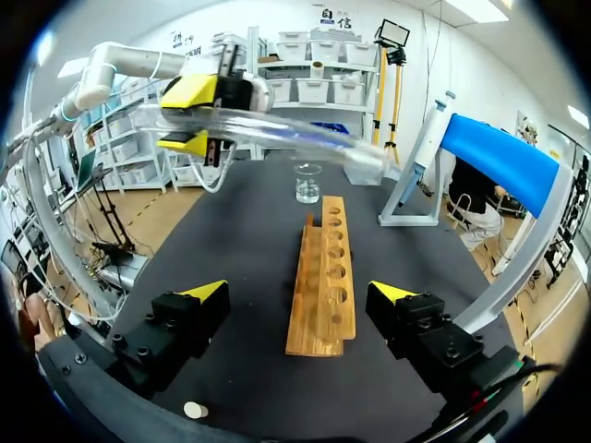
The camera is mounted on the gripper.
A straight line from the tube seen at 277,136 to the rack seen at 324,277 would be 15cm long.
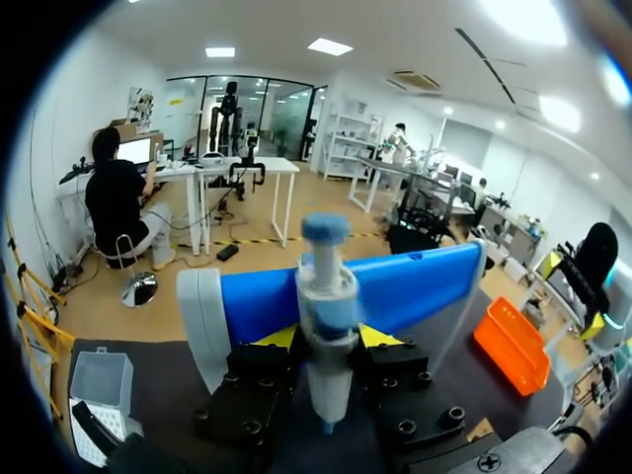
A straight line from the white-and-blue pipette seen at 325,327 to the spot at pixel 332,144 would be 444cm long.
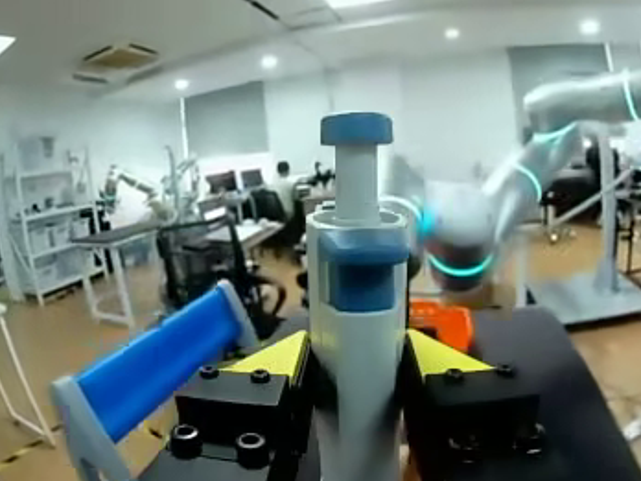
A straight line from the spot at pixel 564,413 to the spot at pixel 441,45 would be 507cm long.
